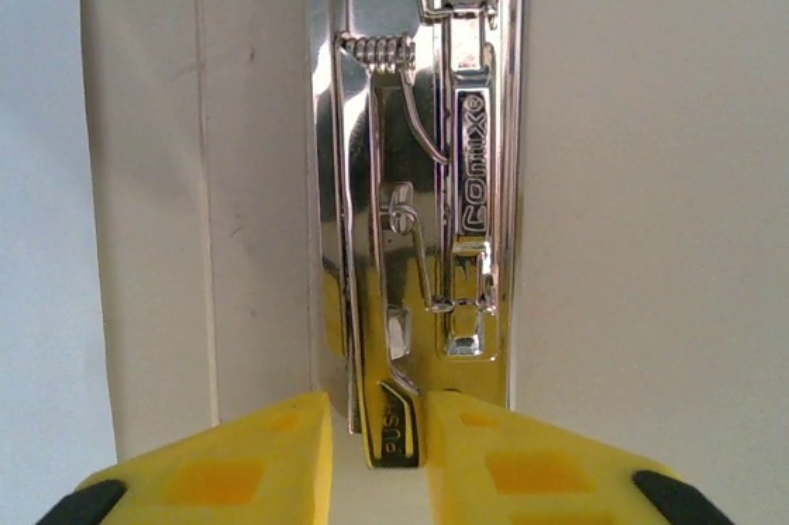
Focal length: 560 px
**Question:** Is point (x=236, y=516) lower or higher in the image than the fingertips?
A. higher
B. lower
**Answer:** B. lower

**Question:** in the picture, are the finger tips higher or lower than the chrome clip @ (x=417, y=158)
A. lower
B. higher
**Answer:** A. lower

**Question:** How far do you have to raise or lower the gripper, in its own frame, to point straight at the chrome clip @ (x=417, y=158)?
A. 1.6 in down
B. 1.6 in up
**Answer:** B. 1.6 in up

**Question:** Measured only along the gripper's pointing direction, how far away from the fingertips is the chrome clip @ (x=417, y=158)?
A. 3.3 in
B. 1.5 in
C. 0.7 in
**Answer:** C. 0.7 in

